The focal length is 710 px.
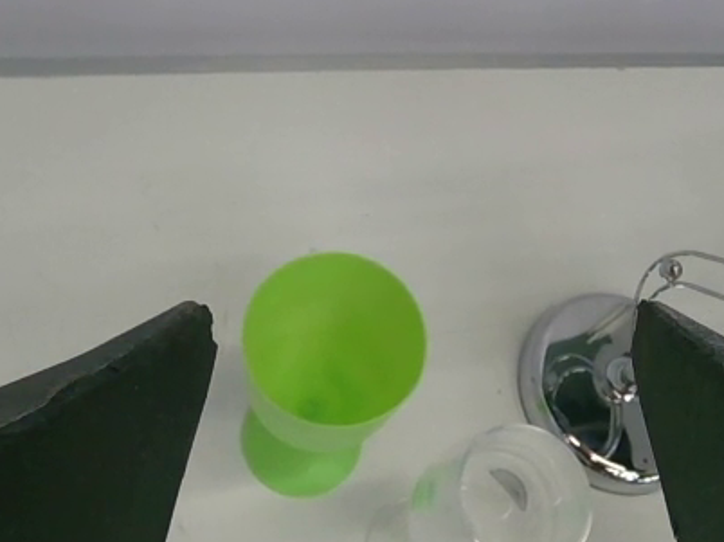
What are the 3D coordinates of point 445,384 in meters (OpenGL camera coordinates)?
(0.058, -0.078, -0.491)

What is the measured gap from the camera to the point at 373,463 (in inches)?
17.99

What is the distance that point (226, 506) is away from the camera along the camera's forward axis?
43.2 centimetres

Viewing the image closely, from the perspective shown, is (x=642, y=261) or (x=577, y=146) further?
(x=577, y=146)

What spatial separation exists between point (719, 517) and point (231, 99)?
1.756ft

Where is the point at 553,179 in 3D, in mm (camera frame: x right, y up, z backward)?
(167, 80, -599)

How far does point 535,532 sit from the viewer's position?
28.0 cm

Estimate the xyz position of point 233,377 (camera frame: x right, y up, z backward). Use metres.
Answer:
(-0.082, -0.068, -0.470)

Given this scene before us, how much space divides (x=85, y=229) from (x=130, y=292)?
59mm

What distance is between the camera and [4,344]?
457 mm

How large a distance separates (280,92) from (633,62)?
0.380 metres

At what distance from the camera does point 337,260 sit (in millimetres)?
335

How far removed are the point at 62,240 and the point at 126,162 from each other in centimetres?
7.6

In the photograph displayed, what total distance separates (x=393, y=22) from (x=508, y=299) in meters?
0.275

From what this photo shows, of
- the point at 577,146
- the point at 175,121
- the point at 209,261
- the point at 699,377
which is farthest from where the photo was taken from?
the point at 577,146

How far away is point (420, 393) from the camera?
485 mm

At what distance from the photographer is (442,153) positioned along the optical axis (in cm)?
59.1

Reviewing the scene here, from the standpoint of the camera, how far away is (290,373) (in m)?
0.388

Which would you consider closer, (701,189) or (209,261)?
(209,261)

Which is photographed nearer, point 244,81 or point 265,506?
point 265,506

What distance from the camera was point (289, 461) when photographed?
445 millimetres

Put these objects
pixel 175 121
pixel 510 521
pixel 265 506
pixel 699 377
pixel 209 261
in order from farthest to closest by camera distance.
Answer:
pixel 175 121 → pixel 209 261 → pixel 265 506 → pixel 510 521 → pixel 699 377

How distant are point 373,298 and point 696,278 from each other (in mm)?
356
